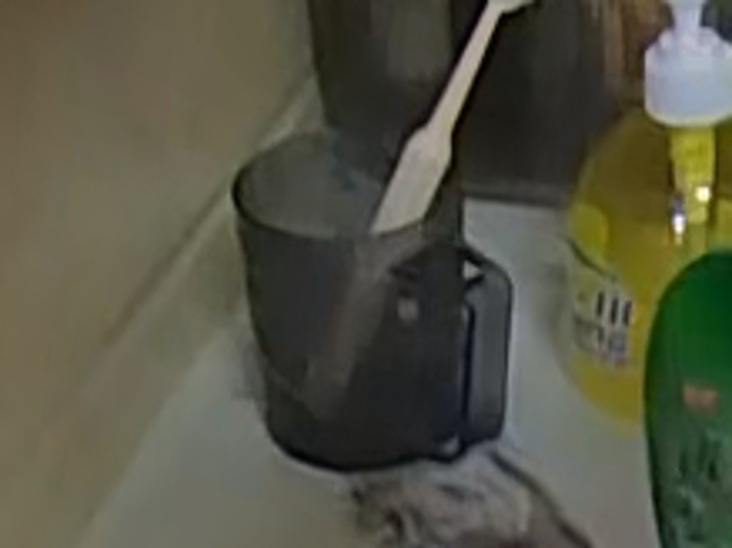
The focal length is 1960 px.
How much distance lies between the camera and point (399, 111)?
2.817 ft

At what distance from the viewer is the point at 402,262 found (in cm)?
65.8

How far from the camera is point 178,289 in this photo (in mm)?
735

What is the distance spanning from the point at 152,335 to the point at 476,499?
0.135 metres

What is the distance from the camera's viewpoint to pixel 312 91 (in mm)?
850

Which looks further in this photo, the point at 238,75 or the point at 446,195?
the point at 238,75

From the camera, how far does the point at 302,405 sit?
2.269ft

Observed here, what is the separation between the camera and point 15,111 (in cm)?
72.1

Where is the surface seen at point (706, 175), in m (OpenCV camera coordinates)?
(0.120, -0.035, 0.690)

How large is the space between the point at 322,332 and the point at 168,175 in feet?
0.354

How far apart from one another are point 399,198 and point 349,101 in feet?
0.594

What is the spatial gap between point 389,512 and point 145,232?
145mm

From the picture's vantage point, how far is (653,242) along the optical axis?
747mm

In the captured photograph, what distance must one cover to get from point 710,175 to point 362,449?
0.157 m

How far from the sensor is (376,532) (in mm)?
663

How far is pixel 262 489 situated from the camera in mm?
684

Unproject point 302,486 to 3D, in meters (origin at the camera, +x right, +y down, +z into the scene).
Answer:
(-0.022, 0.075, 0.687)

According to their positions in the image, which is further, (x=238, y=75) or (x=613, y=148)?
(x=238, y=75)

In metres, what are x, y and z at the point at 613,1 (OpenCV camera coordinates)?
(0.095, -0.104, 0.750)

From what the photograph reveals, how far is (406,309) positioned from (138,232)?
11.7 cm
